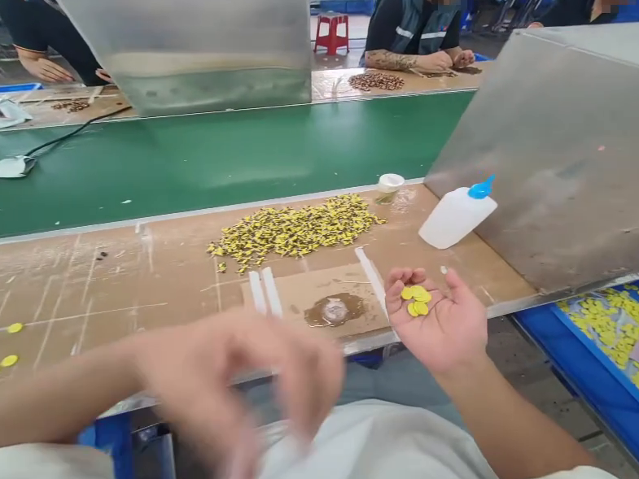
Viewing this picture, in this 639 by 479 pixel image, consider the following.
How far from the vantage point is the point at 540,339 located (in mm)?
597

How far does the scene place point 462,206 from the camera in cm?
40.4

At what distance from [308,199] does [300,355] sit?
0.509 m

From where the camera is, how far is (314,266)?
47.0cm

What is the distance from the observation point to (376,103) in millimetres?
1023

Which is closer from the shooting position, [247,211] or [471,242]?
[471,242]

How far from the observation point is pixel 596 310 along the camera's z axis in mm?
667

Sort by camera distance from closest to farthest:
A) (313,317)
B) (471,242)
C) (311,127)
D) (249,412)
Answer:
(249,412) < (313,317) < (471,242) < (311,127)

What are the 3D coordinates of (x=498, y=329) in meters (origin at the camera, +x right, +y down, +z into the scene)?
(0.784, 0.521, 1.112)

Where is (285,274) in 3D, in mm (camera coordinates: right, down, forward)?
(-60, 85, 461)

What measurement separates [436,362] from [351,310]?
0.593 feet

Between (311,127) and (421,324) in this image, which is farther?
(311,127)

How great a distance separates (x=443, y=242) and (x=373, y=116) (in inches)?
34.78

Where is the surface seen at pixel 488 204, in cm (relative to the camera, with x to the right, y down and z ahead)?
(26.2, -7.2, 39.3)

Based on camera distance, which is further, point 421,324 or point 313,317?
point 313,317

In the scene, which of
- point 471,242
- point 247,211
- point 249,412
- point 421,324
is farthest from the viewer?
point 247,211

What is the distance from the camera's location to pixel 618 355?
1.975 ft

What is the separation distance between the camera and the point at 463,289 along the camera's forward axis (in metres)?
0.279

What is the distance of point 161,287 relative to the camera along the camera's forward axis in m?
0.450

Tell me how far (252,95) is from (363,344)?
3.367ft

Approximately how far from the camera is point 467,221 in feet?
1.397

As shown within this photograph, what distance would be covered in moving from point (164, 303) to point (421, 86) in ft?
4.464

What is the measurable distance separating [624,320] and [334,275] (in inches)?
31.86
